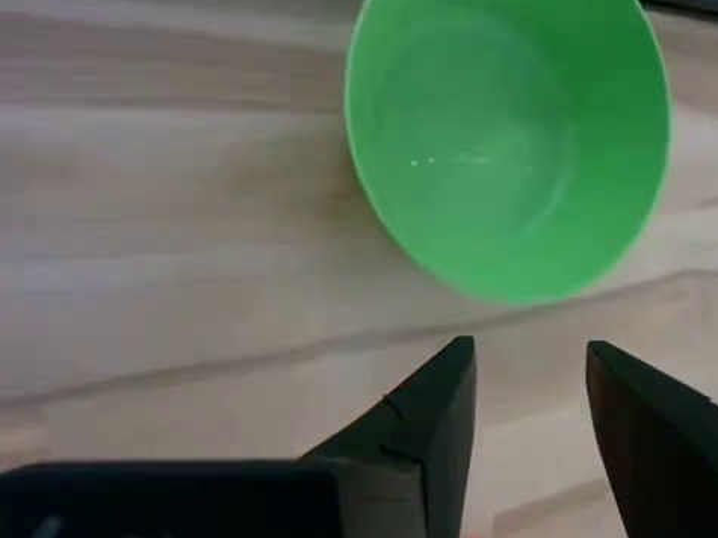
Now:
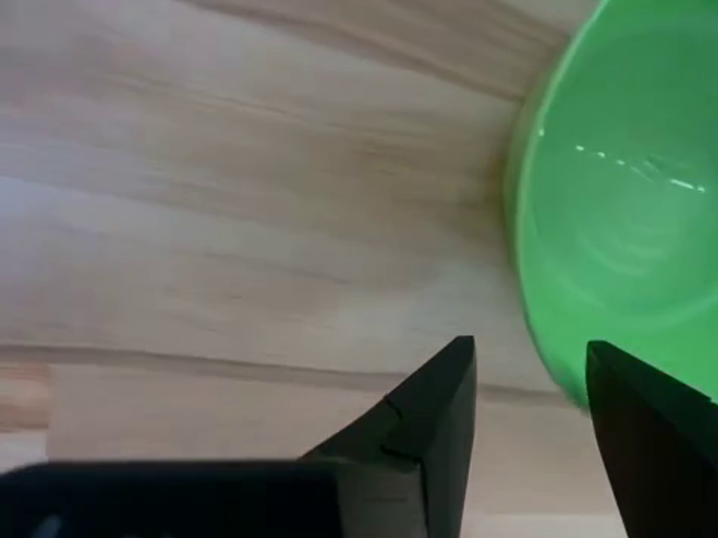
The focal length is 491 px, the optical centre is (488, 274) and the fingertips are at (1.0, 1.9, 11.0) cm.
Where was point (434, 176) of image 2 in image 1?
[302, 181]
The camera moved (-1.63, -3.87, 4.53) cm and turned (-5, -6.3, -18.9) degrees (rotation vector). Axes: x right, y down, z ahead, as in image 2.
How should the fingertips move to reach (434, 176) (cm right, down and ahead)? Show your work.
Same point in image 1: (302, 181)
Lens distortion: small
With the camera's turn undone = (302, 181) rotated by (5, 6.3, 18.9) degrees = (403, 93)
Shift in y = 93 - 176 = -83 px
Pixels from centre = 93 - 274 = -181 px
Depth = (focal length * move down - pixels from centre * move ahead) / shift = (491 * (-3.87) - (-181) * 4.53) / (-83) = (-1900.17 - (-819.93)) / (-83) = -1080.24 / (-83) = 13.0 cm
Right of the camera = (x - centre x) * depth / focal length = (434 - 488) * 13.0 / 491 = -1.4 cm
Down from the camera = (y - centre y) * depth / focal length = (176 - 274) * 13.0 / 491 = -2.6 cm
From the fingertips = (right, down, depth) - fingertips = (-1.4, -2.6, 13.0) - (1.0, 1.9, 11.0) = (-2.4, -4.5, 2.0) cm
Between the fingers? no
